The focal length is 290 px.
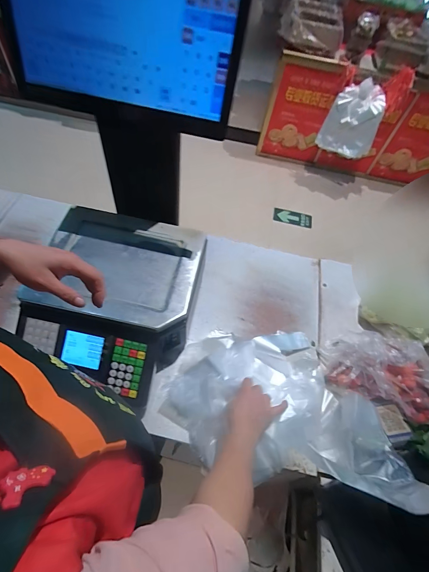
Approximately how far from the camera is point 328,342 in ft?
2.499

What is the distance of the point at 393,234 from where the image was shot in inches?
72.00

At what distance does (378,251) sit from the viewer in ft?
6.159

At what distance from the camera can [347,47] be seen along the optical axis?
181.4 centimetres

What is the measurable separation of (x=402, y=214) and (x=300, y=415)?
5.418ft

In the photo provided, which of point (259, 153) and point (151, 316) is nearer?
point (151, 316)

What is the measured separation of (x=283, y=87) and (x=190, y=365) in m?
2.017

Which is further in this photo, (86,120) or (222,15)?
(86,120)

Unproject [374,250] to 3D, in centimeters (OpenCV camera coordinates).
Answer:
(97.6, -18.9, 188.8)

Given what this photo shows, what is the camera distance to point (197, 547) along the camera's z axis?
0.749 ft

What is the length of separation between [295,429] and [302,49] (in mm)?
2061

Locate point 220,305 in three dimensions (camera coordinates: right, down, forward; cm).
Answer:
(1.2, 6.3, 79.5)

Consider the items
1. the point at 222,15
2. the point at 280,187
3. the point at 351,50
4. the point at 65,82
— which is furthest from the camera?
the point at 280,187

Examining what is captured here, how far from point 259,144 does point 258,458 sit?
2380mm

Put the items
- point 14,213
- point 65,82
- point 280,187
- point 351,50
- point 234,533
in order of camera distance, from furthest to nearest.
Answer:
point 280,187
point 351,50
point 14,213
point 65,82
point 234,533

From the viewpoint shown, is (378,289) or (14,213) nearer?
(14,213)

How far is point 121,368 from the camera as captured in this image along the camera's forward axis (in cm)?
57.2

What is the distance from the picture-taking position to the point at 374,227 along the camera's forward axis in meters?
1.904

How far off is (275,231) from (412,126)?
101.1cm

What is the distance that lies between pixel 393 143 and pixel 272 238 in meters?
0.972

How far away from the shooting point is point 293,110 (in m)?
2.155

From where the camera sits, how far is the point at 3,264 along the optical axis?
35.6 cm

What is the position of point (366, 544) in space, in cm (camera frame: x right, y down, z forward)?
(28.8, 49.4, 50.3)
